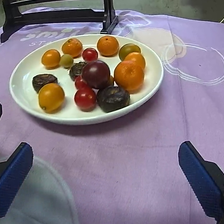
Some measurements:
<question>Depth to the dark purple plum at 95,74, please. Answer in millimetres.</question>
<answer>240 mm</answer>
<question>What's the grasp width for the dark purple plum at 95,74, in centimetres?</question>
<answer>3.8 cm</answer>
